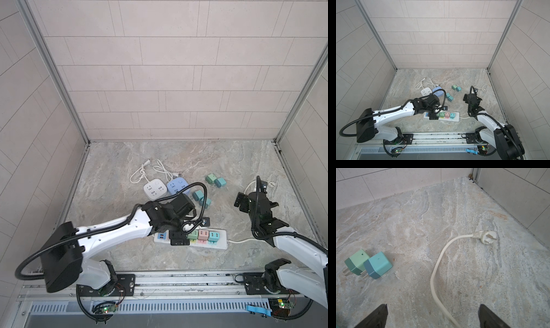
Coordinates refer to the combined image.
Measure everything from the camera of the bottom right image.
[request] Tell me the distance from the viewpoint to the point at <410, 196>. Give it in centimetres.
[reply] 38.1
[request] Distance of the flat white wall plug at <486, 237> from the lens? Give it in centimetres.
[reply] 23.8
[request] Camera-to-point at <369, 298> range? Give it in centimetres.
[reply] 16.8
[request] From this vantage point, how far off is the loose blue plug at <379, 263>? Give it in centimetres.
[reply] 18.4
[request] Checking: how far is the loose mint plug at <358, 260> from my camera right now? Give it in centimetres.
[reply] 18.7
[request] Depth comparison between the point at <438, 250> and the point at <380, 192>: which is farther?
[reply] point at <380, 192>
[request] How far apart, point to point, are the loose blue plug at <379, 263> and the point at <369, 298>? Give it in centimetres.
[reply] 6.9
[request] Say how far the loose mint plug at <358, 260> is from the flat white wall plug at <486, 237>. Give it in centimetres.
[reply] 29.7
